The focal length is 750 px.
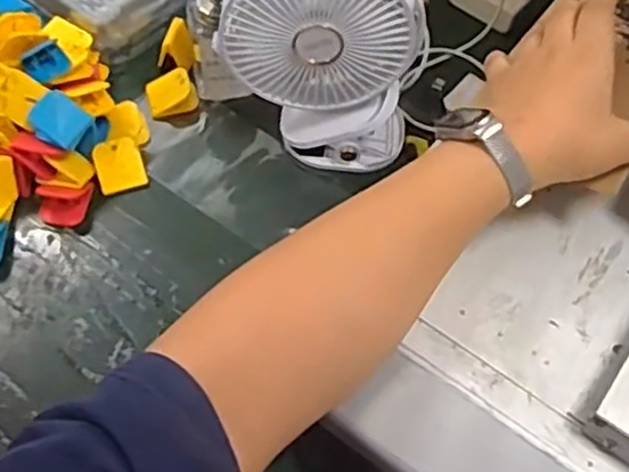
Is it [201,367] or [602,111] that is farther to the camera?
[602,111]

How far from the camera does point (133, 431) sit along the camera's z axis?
0.319 meters

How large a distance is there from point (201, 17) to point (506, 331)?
1.270ft

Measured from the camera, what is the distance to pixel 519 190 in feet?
1.353

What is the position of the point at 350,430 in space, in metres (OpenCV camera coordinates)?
(0.020, 0.106, 0.415)

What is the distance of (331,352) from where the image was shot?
0.385m

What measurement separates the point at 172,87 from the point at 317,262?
0.373 m

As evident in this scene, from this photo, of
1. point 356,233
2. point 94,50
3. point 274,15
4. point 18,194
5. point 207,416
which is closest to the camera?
point 207,416

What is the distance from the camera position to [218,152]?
2.346 feet

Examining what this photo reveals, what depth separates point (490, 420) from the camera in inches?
15.68

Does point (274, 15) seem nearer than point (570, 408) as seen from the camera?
No

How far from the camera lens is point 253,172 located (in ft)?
2.464

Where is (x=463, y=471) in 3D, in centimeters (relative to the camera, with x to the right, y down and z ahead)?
(7.9, 12.4, 39.9)

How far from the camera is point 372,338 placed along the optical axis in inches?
15.52

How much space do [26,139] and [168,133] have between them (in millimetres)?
124

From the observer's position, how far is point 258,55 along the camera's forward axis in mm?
593

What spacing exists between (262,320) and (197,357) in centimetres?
3.5

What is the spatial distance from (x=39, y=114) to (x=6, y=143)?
0.035 metres

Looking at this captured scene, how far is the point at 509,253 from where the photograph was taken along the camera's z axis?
45.1 centimetres

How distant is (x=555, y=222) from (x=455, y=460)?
161 millimetres

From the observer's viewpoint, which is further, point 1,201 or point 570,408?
point 1,201

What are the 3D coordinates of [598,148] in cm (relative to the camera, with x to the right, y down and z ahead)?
(15.6, -4.8, 40.8)

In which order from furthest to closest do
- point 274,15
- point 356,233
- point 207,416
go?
point 274,15
point 356,233
point 207,416
